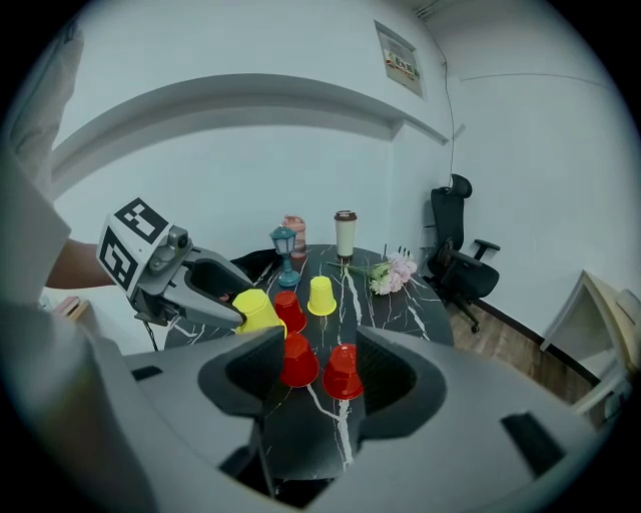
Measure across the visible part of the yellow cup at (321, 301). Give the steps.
True span ≈ 9.9 cm
Endpoints: (321, 276), (321, 316)
Span in the image = 316 - 276 = 40 px
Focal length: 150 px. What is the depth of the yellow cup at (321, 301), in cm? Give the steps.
Distance from the camera = focal length · true span / span in the image = 150 · 9.9 / 40 = 37.1 cm
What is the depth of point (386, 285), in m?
0.385
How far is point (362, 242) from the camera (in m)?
1.035
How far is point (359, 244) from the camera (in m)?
1.028
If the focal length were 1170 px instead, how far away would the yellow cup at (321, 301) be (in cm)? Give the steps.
Distance from the camera = focal length · true span / span in the image = 1170 · 9.9 / 40 = 289.6 cm
